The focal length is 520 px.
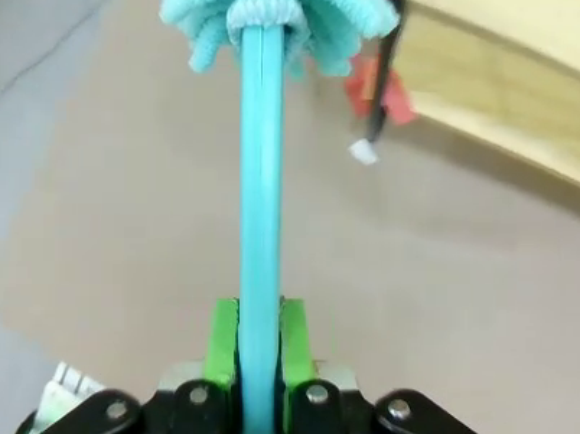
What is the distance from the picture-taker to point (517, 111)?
42.3 cm

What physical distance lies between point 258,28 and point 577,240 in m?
0.577

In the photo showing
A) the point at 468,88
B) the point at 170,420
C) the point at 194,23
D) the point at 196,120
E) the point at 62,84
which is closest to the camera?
the point at 170,420

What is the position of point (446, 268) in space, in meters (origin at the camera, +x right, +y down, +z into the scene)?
(0.178, 0.060, 0.577)

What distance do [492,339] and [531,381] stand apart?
7.5 cm

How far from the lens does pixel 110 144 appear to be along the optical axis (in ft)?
2.075

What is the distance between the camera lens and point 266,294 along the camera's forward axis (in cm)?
11.9

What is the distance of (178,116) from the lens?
2.052 feet

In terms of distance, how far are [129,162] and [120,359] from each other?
24.7 centimetres

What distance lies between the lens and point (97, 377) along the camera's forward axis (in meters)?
0.607

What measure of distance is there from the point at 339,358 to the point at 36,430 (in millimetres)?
505

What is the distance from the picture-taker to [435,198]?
58.5 centimetres

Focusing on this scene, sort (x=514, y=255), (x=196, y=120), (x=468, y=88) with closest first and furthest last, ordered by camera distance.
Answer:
1. (x=468, y=88)
2. (x=514, y=255)
3. (x=196, y=120)

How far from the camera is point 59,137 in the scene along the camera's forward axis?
64.1 cm

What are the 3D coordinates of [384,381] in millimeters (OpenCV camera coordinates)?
(109, 187, 573)

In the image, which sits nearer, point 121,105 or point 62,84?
point 121,105

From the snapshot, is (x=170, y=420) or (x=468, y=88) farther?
(x=468, y=88)

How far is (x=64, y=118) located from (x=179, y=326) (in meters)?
0.313

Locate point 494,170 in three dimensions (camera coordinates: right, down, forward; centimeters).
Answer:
(23.9, -5.1, 58.0)

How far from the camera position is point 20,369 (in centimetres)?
151.6

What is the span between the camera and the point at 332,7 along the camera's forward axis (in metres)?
0.115

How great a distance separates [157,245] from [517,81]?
0.435m

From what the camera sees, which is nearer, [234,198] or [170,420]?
[170,420]
